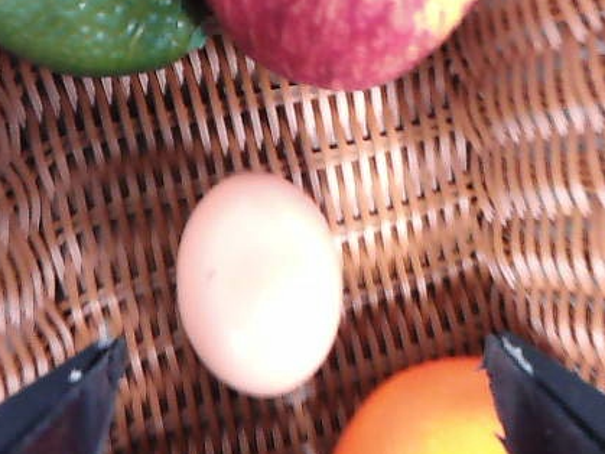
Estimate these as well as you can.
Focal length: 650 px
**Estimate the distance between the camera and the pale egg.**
About 0.16 m from the camera.

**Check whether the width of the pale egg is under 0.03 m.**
no

